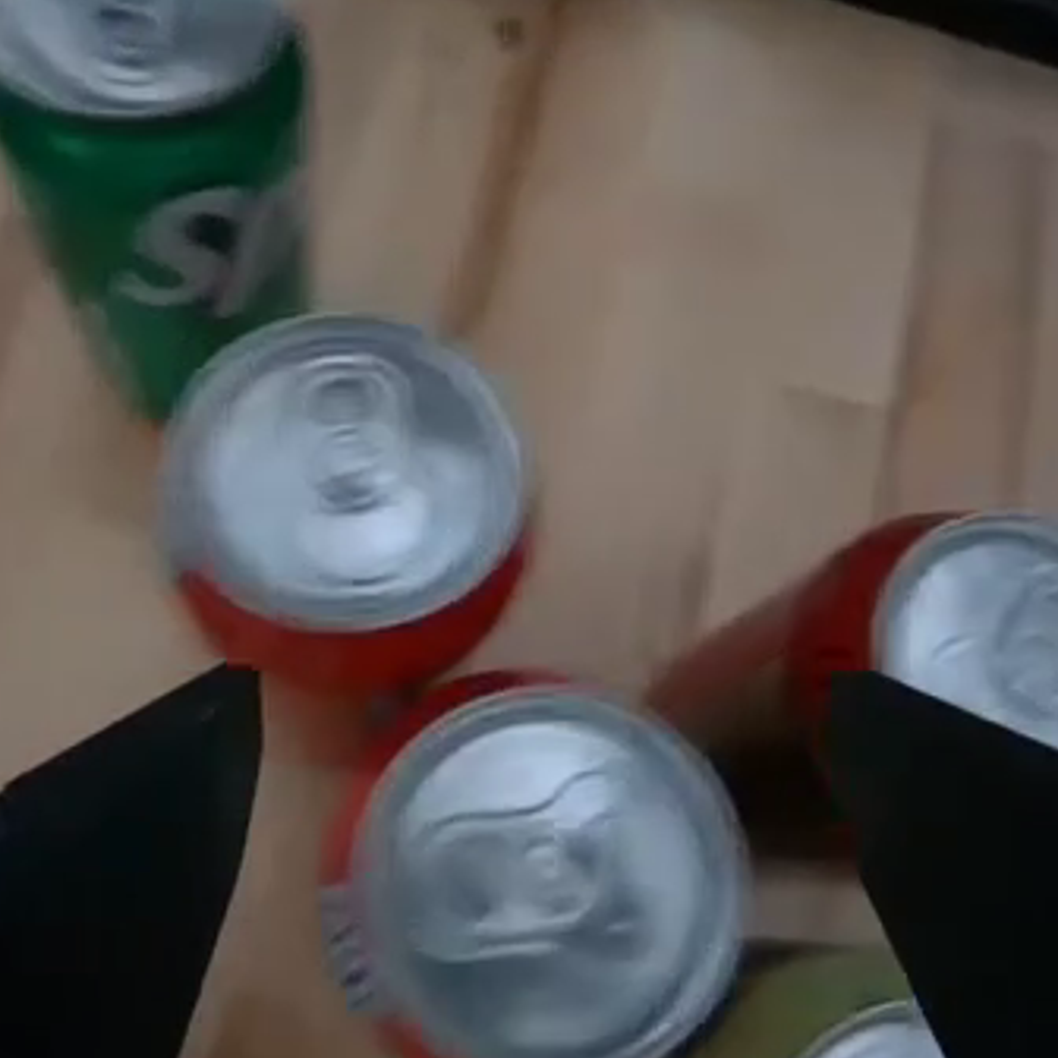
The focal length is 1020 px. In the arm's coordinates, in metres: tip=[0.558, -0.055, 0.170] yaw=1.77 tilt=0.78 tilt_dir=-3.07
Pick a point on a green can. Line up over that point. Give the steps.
Green can: pixel (155, 155)
Spot straight below the gripper: (499, 789)
Gap right in the image ≈ -0.062 m
Gap up in the image ≈ 0.112 m
Image right, in the arm's axes = (cos(yaw), sin(yaw)) = (cos(1.77), sin(1.77)) = (-0.198, 0.980)
Image up, in the arm's axes = (-sin(yaw), cos(yaw)) = (-0.980, -0.198)
Move = gap right × image right + gap up × image up = -0.062 × (-0.198, 0.980) + 0.112 × (-0.980, -0.198) = (-0.097, -0.083) m
Goal = tip + move = (0.558, -0.055) + (-0.097, -0.083) = (0.461, -0.138) m
Length of the move = √((-0.097)² + (-0.083)²) = 0.128 m
Lined up already (within 0.02 m)? 0.128 ≥ 0.02, so no
